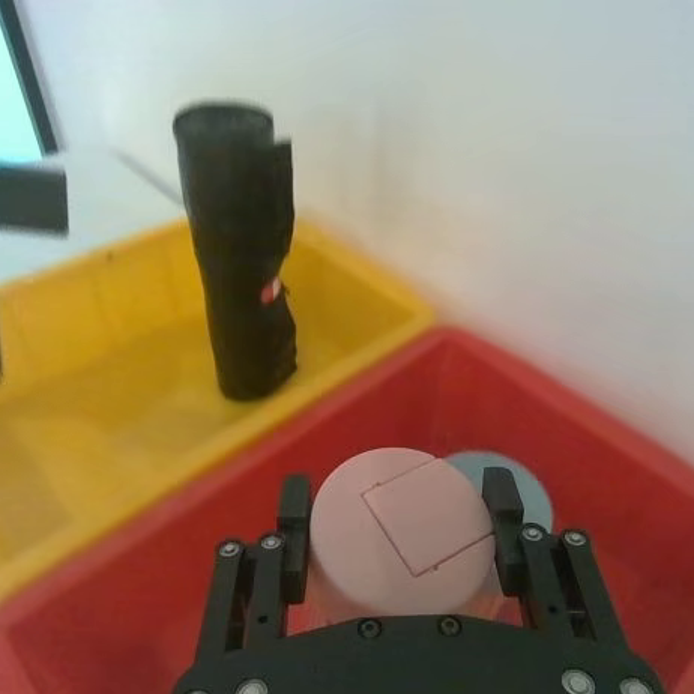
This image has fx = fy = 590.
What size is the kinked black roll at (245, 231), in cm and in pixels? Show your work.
Physical size ≈ 15.0 cm
Endpoints: (227, 103), (268, 392)
Apparent size = √((268 - 227)² + (392 - 103)²) = 292 px
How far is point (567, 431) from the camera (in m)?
0.265
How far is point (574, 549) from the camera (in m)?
0.143
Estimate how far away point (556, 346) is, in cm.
30.1
